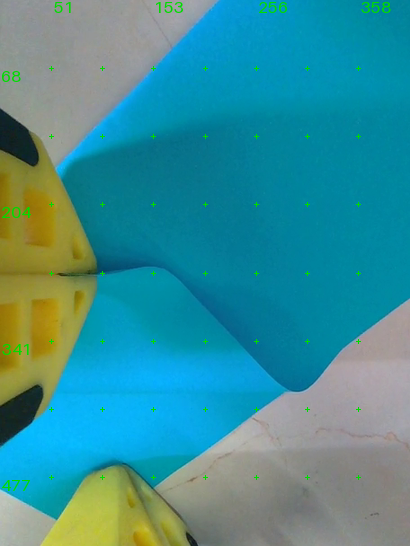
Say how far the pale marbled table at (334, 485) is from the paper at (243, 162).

130 mm

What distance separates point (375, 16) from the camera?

81 mm

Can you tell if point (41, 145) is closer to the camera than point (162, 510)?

yes

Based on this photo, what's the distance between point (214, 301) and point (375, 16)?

82 mm

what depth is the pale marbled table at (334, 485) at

140 mm

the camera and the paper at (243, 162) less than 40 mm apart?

no

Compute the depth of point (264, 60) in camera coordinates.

83 mm

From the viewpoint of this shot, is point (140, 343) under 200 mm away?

yes

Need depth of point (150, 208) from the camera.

95 mm

